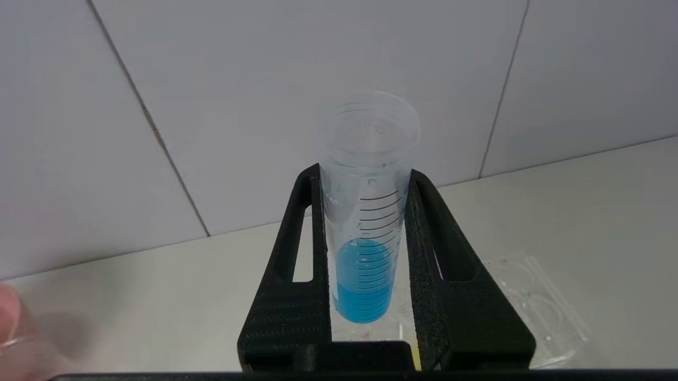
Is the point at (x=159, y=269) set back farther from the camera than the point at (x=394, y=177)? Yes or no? Yes
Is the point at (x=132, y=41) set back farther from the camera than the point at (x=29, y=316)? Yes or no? No
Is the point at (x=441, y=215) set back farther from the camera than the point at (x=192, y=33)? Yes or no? No
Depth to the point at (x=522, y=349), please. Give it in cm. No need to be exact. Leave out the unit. 6
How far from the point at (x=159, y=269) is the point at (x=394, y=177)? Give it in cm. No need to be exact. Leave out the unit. 43
